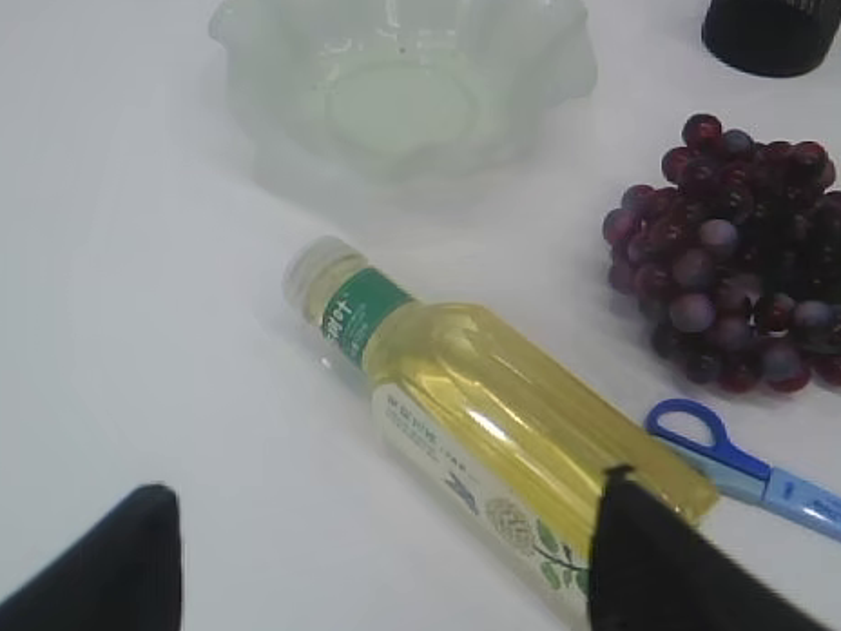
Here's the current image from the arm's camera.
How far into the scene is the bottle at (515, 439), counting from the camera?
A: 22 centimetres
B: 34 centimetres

B

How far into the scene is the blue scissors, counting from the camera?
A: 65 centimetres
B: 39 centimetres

B

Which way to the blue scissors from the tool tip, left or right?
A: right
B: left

A

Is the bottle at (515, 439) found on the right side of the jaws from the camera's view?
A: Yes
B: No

A

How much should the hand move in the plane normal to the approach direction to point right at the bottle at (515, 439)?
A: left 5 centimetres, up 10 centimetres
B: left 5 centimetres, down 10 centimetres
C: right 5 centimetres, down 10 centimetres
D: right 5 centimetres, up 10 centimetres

C

